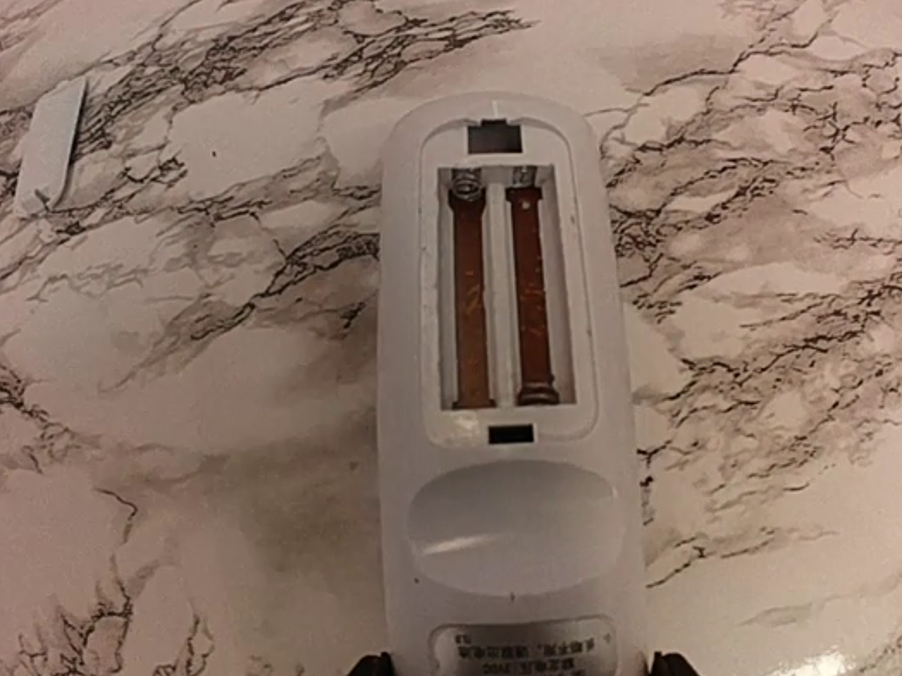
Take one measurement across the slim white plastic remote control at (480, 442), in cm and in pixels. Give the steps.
Actual size ≈ 4.2 cm
Edges: (378, 449), (633, 433)
Apparent size = √((633 − 378)² + (449 − 433)²) = 256 px
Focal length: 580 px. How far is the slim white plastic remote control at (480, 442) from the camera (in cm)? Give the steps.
Depth = focal length × actual size / apparent size = 580 × 4.2 / 256 = 9.5 cm
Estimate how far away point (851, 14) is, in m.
0.176
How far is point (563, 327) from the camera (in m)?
0.097
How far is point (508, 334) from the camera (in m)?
0.097
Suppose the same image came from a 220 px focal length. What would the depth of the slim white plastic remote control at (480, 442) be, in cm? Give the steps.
Depth = focal length × actual size / apparent size = 220 × 4.2 / 256 = 3.6 cm
